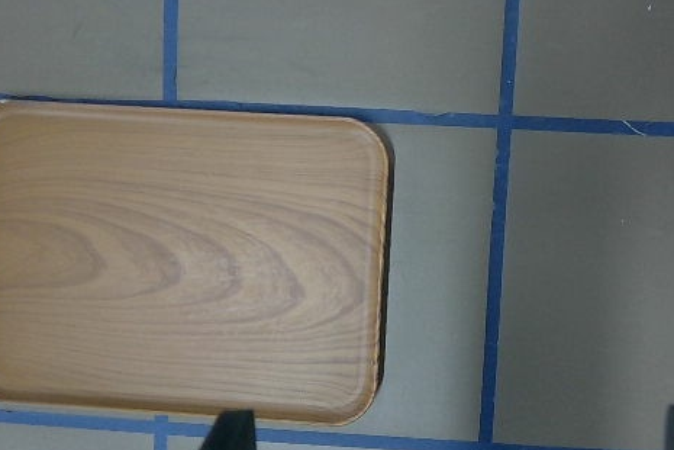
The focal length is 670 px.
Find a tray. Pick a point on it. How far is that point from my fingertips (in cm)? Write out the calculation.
Where the fingertips would meet: pixel (456, 425), depth ≈ 16.0 cm
Tray: pixel (165, 260), depth ≈ 49.9 cm
Forward = object depth - fingertip depth = 49.9 - 16.0 = 33.9 cm
Right of the fingertips ≈ -18.9 cm
Down from the fingertips ≈ -0.1 cm
Total distance = √(forward² + right² + down²) = √(33.9² + (-18.9)² + (-0.1)²) = 38.8 cm
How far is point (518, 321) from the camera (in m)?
0.49
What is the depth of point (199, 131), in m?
0.49
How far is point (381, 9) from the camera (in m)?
0.48
